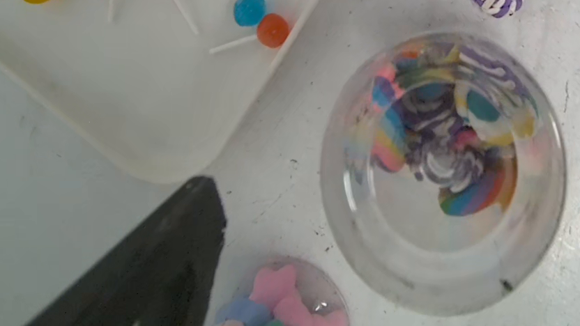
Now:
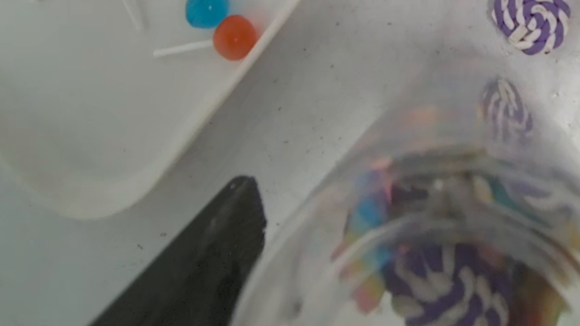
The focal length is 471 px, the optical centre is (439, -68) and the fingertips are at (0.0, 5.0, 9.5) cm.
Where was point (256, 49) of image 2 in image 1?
[290, 37]
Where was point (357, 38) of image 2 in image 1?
[366, 21]
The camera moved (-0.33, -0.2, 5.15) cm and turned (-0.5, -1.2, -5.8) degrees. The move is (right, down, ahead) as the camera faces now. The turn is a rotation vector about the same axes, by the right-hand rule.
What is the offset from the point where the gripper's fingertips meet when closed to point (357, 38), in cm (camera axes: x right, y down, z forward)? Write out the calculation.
In image 1: (366, 21)
Lens distortion: small
Corrected for the turn = (366, 21) rotated by (0.5, 1.2, 5.8) degrees = (368, 9)
Shift in y = 9 − 38 = -29 px
Pixels from centre = 9 − (-68) = 77 px
Depth = (focal length × move down − pixels from centre × move ahead) / shift = (471 × (-0.2) − 77 × 5.15) / (-29) = (-94.2 − 396.55) / (-29) = -490.75 / (-29) = 16.9 cm
Right of the camera ≈ -2.9 cm
Down from the camera ≈ 3.6 cm
Offset = (right, down, depth) − fingertips = (-2.9, 3.6, 16.9) − (0.0, 5.0, 9.5) = (-2.9, -1.4, 7.4) cm
Between the fingers? no
